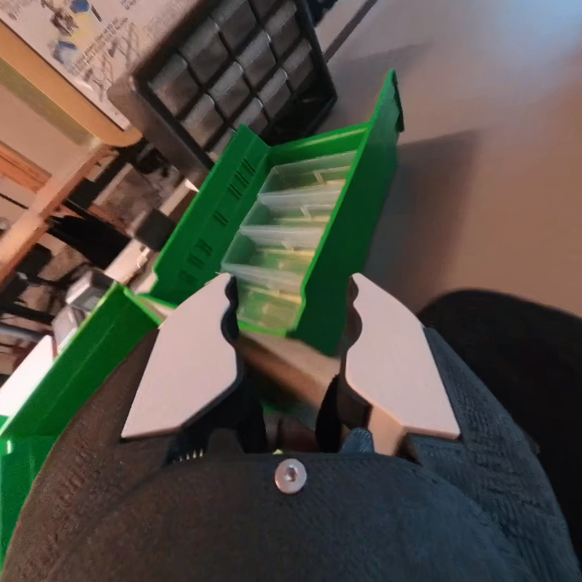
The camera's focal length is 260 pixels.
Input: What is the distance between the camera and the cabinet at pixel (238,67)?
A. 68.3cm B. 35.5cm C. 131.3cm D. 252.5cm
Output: B.
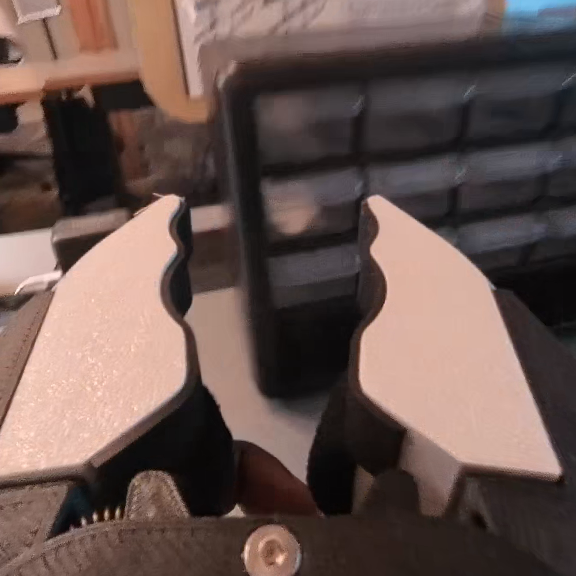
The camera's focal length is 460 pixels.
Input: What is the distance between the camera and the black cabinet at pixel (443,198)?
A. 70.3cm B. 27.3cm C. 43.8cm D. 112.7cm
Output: B.
